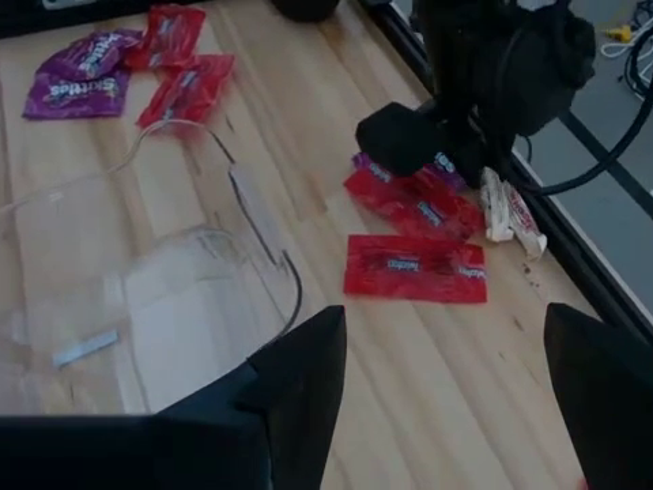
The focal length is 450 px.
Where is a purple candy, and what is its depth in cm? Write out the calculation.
Pixel: (61, 100)
Endpoints: (28, 96), (126, 93)
Apparent size = sqrt((126 - 28)^2 + (96 - 93)^2) = 98 px
Real size: about 8.8 cm
Distance = focal length * real size / apparent size = 450 * 8.8 / 98 = 40.4 cm
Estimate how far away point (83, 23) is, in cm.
48.4
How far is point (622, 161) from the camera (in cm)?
166.7
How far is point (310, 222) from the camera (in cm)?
37.3
